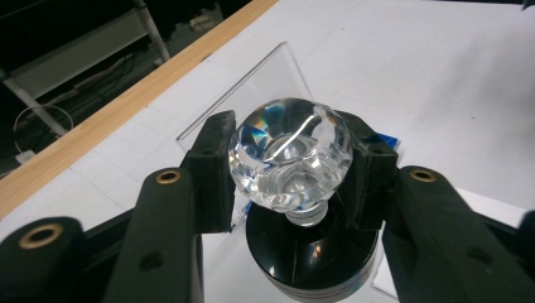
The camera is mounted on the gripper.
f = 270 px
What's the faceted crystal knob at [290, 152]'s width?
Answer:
3.9 cm
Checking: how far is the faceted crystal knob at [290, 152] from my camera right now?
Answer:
9.0 cm
